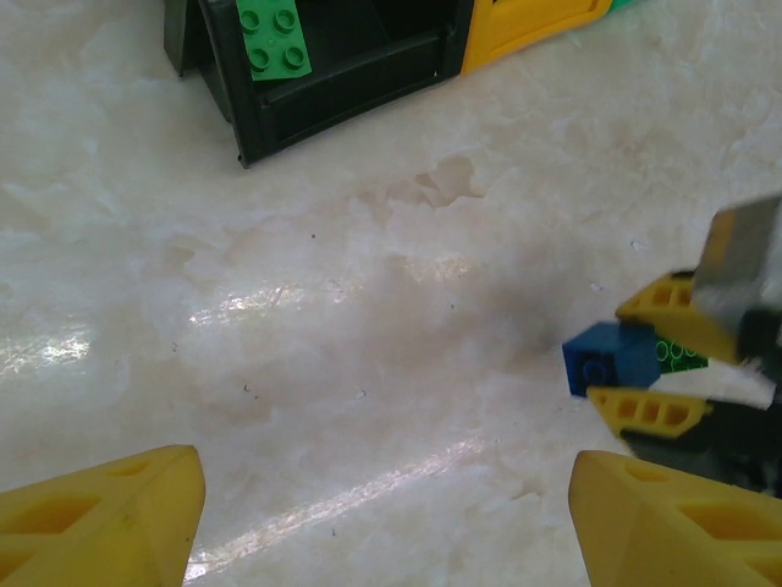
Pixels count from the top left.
> To close the horizontal gap between the blue brick near [612, 355] and the gripper by moving only the blue brick near [612, 355], should it be shifted right or left?
left
> To make the blue brick near [612, 355] bump the green brick near [275, 45] by a sideways shove, should the shove go leftward or rightward, as the camera sees it?
leftward
